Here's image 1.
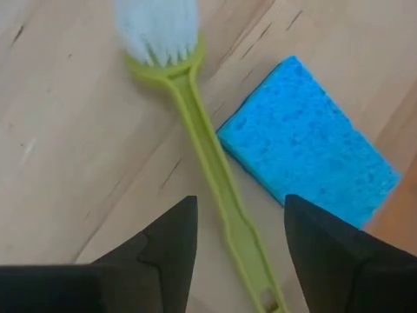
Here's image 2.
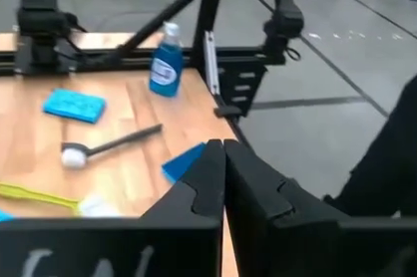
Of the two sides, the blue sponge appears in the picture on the left.
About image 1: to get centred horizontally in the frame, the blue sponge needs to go left.
